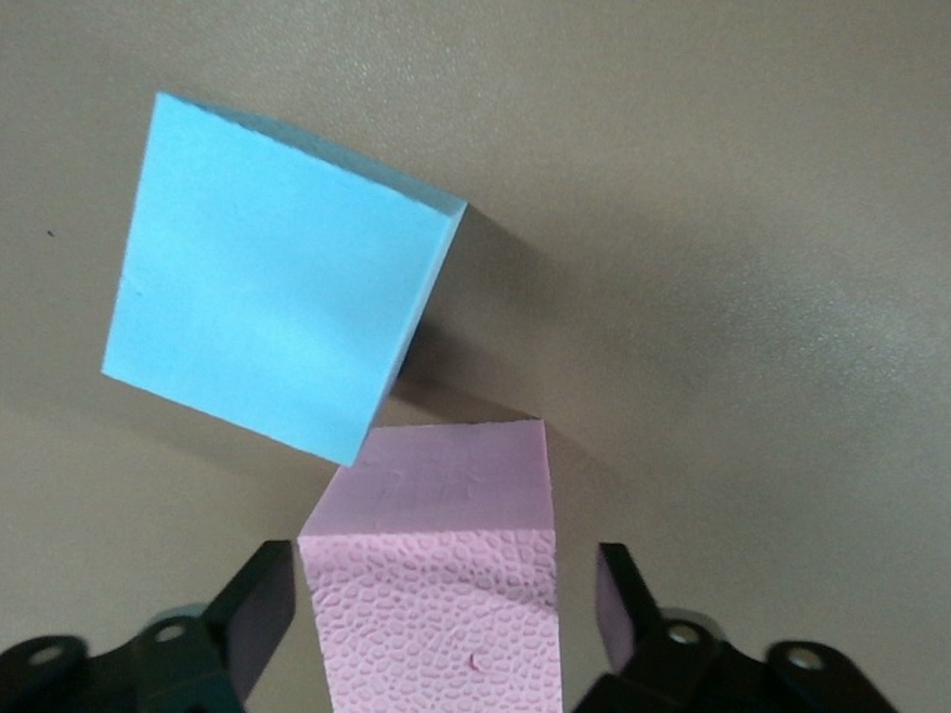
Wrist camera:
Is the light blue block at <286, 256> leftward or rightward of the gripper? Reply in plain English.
In the photo, the light blue block at <286, 256> is found to the left of the gripper.

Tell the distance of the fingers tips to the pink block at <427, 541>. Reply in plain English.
The straight-line distance between the gripper tips and the pink block at <427, 541> is 4 centimetres.

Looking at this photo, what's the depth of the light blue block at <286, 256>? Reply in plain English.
The depth of the light blue block at <286, 256> is 12 centimetres.

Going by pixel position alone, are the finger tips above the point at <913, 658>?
Yes.

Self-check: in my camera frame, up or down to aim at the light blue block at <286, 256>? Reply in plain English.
The gripper, to aim squarely at the light blue block at <286, 256>, must move in the image up.

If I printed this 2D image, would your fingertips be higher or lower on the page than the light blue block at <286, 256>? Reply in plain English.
In the 2D image, the fingertips appear lower than the light blue block at <286, 256>.

